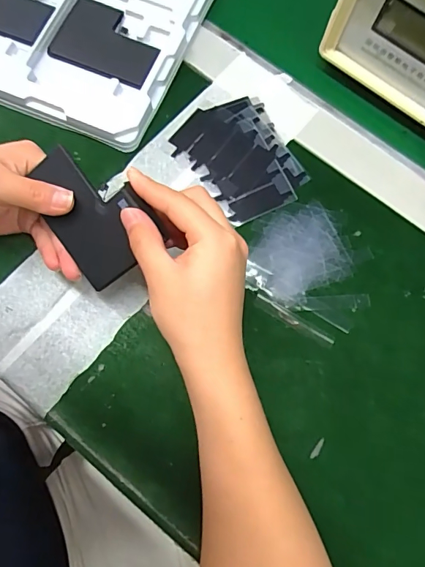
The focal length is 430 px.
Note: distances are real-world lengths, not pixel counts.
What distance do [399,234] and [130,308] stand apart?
0.225m

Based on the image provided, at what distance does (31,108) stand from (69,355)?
206 millimetres

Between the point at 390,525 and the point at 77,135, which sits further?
the point at 77,135

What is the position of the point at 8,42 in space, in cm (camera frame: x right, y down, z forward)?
(-17.6, -20.6, 36.1)

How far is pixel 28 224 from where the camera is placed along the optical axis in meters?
0.308

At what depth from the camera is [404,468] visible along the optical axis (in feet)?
0.995

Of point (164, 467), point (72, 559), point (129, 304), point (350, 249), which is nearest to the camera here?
point (164, 467)

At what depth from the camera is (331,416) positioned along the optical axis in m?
0.307

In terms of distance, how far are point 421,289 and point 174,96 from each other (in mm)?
261

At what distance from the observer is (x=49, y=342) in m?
0.302

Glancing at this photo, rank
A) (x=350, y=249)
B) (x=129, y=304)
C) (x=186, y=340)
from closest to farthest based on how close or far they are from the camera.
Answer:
1. (x=186, y=340)
2. (x=129, y=304)
3. (x=350, y=249)

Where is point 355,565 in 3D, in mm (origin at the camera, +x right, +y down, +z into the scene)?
(93, 185, 280)

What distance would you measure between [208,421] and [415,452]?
0.167 m

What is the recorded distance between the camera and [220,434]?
9.25 inches

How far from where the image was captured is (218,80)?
0.384m

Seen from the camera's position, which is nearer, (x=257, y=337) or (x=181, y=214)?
(x=181, y=214)

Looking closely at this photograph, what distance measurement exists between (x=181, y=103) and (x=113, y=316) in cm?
19.6

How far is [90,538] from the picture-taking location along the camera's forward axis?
45.4 centimetres

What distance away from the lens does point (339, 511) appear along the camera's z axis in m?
0.289

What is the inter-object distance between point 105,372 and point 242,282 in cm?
12.4

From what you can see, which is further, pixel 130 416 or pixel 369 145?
pixel 369 145

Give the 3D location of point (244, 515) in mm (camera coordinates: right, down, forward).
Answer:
(17, 124, 225)

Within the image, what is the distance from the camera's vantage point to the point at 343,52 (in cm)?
37.7
